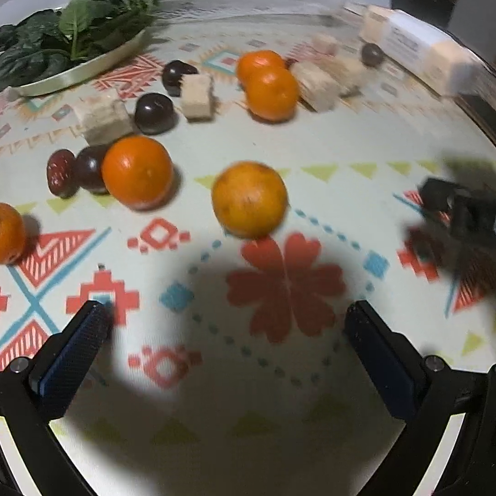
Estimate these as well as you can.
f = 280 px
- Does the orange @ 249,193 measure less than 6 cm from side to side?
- yes
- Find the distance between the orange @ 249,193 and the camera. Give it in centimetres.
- 11 cm
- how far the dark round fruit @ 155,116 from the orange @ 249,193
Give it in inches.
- 4 in
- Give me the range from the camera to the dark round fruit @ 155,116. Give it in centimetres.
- 16 cm
